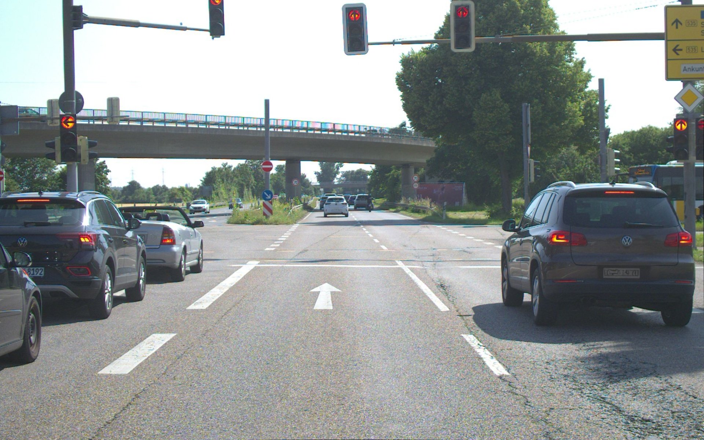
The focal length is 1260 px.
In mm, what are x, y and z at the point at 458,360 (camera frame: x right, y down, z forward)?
(998, 1320, 11536)

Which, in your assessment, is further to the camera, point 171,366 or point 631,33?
point 631,33

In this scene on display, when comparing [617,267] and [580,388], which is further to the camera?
[617,267]

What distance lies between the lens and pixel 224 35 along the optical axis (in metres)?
32.4

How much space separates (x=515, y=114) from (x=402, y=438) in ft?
214

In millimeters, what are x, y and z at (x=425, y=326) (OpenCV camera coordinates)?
(879, 1269, 14499)

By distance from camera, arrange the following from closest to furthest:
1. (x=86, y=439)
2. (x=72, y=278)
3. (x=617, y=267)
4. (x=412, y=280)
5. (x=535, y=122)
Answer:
(x=86, y=439), (x=617, y=267), (x=72, y=278), (x=412, y=280), (x=535, y=122)

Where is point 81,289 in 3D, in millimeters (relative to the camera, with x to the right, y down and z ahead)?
(-3146, 866, 14730)

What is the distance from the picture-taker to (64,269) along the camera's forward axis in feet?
47.9

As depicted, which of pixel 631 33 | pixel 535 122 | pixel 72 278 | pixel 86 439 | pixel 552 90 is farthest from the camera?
pixel 552 90

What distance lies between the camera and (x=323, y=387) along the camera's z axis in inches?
390

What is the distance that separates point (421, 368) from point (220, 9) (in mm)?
22577

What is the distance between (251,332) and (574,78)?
61633 mm

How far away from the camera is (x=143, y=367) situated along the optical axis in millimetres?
10977

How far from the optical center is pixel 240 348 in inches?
489

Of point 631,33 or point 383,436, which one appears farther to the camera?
point 631,33

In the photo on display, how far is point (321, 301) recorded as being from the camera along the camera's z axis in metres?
17.6

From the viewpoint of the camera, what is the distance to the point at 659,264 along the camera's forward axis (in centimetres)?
1357

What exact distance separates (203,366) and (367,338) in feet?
8.45

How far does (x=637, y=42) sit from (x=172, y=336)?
910 inches

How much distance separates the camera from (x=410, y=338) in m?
13.3

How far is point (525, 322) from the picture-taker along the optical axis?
1515 centimetres

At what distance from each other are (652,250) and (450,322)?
8.61 feet
